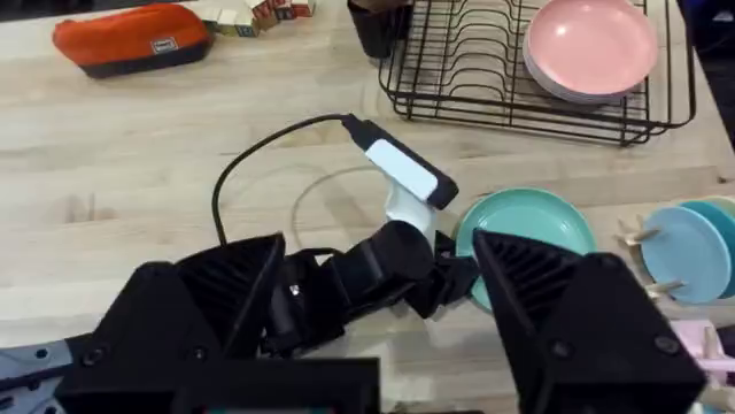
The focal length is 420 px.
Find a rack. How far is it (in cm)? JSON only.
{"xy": [455, 78], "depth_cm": 66.6}
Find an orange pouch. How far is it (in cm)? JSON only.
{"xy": [154, 36], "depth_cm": 66.9}
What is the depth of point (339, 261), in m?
0.358
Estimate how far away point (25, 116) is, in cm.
71.4
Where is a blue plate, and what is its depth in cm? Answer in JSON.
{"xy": [685, 252], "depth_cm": 48.8}
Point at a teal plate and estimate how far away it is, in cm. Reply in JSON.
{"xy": [521, 212], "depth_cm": 58.2}
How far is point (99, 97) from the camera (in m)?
0.715
